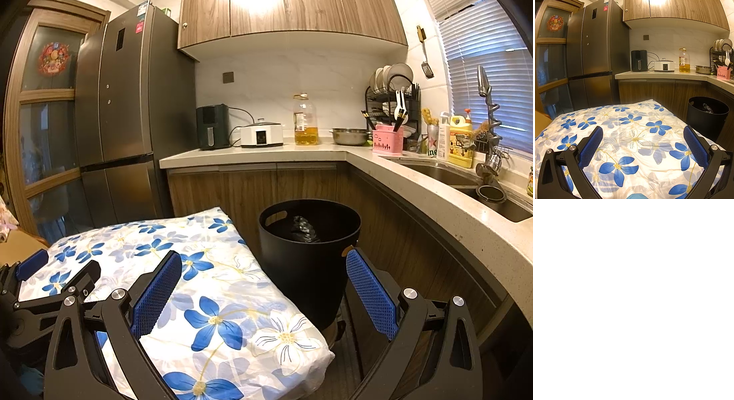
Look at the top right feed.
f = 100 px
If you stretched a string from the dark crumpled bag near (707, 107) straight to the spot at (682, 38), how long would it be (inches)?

51.7

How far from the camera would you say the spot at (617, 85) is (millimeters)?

1073

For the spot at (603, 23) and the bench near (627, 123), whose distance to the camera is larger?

spot at (603, 23)

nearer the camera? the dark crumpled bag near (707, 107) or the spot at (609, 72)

dark crumpled bag near (707, 107)

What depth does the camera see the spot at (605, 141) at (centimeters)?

29.8

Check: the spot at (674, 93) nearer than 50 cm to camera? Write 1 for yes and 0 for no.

0

